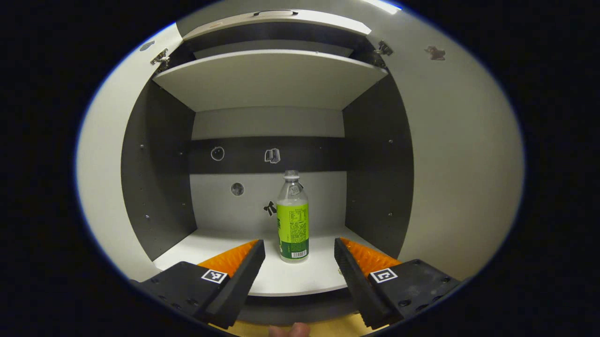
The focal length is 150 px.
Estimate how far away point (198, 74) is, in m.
0.195
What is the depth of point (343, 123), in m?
0.469
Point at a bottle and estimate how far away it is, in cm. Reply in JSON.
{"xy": [292, 200], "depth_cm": 26.4}
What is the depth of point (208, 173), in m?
0.395
